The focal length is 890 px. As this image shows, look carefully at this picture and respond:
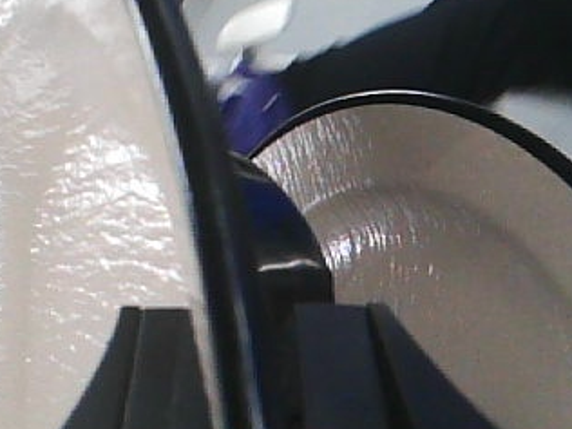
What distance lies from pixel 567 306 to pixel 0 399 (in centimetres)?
16.6

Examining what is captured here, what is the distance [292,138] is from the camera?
30.4 centimetres

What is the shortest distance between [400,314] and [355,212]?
0.116ft

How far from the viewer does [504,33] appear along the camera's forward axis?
1113 mm

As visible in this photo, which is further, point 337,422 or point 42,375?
point 42,375

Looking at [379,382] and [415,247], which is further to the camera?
[415,247]

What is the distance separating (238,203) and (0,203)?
0.136 meters

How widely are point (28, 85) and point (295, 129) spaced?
12.0cm

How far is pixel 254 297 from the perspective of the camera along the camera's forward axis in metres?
0.104

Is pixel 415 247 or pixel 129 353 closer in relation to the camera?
pixel 129 353

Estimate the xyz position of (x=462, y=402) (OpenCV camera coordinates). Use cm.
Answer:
(1.8, 1.9, 9.5)

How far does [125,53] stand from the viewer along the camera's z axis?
0.540 feet

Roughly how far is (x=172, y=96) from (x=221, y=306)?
0.096ft

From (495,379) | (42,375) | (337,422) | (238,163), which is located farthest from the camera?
(495,379)

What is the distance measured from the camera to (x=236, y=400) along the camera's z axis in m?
0.095

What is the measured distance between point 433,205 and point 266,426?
0.205m

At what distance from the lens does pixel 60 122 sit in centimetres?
19.8

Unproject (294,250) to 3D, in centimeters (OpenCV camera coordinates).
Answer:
(0.1, 0.6, 14.9)

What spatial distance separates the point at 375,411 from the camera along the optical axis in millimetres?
92

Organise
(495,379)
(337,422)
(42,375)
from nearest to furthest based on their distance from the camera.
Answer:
(337,422) < (42,375) < (495,379)

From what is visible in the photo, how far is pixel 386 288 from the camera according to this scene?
28.9cm

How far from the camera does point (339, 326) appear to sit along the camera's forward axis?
4.15 inches

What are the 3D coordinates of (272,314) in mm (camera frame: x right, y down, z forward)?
(-2, 11, 105)
